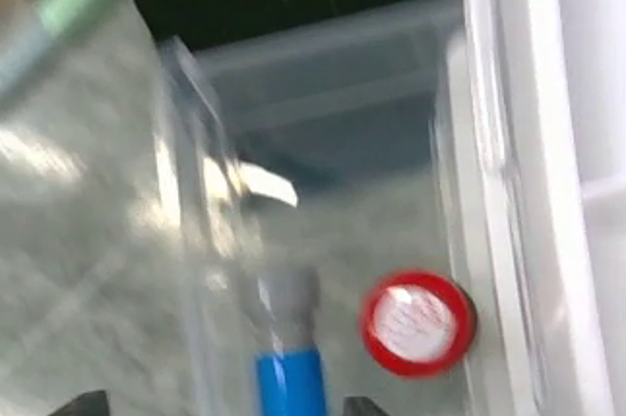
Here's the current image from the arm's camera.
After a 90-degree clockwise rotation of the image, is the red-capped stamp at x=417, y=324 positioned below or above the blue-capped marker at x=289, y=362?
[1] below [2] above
1
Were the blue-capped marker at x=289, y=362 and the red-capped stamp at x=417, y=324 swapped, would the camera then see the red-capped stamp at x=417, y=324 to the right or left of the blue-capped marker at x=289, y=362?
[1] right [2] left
2
